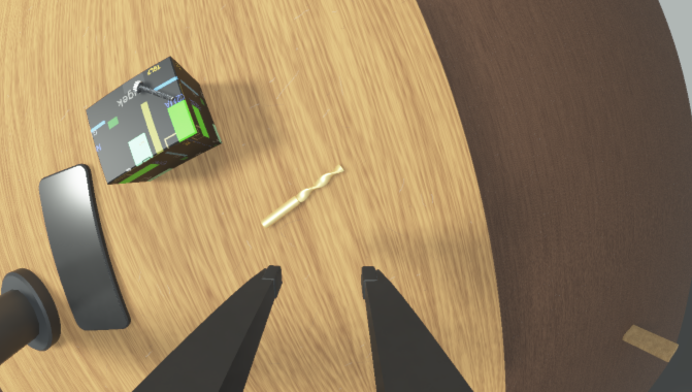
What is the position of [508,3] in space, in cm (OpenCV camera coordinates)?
(81.8, -96.4, 112.7)

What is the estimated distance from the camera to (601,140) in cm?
130.2

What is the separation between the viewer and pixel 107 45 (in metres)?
0.18

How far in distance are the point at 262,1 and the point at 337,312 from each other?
0.26 meters

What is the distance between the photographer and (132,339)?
203 mm

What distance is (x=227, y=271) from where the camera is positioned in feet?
0.71

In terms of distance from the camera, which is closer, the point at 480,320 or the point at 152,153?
the point at 152,153

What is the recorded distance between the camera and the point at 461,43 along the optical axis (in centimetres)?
109.4

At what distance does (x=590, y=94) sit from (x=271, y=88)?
74.35 inches

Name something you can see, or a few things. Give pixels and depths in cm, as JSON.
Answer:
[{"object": "bolt", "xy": [141, 88], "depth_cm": 13.4}, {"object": "box", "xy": [152, 125], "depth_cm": 14.1}, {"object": "phone", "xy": [81, 250], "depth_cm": 18.3}]

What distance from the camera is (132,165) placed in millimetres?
141

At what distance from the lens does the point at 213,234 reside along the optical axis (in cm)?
21.2

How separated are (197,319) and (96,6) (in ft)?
1.01

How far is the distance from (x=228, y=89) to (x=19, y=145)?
0.24m

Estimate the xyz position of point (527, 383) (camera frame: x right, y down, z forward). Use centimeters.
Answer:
(111.0, 114.9, 134.3)

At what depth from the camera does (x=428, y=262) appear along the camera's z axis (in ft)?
0.80

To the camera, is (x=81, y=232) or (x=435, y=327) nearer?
(x=81, y=232)
